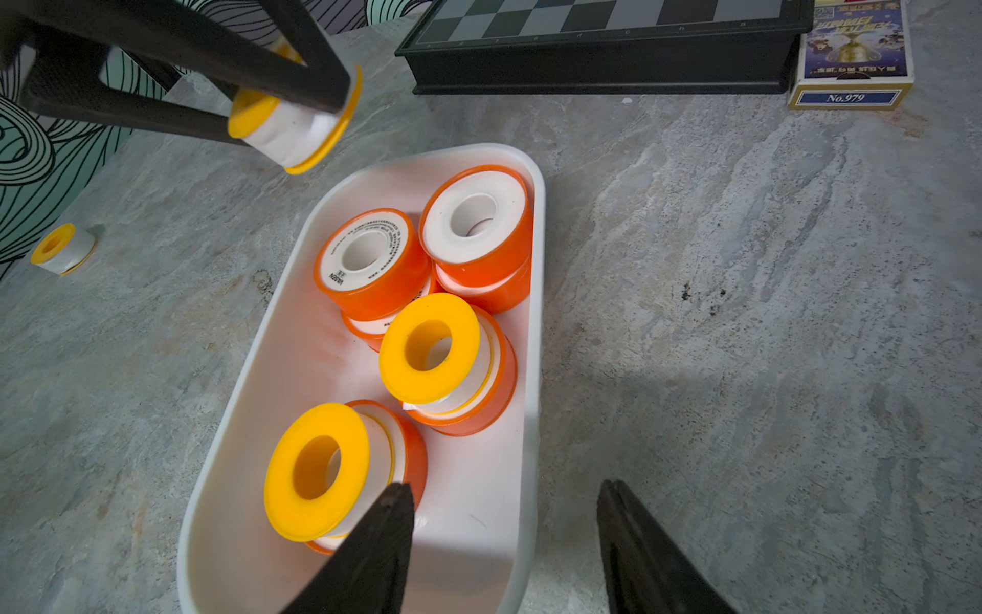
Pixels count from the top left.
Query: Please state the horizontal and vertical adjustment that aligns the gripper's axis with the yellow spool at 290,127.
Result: 9.1 centimetres left; 8.5 centimetres up
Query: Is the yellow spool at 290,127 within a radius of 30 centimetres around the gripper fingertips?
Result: yes
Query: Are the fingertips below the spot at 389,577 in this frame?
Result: no
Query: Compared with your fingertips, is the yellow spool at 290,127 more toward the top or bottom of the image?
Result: top
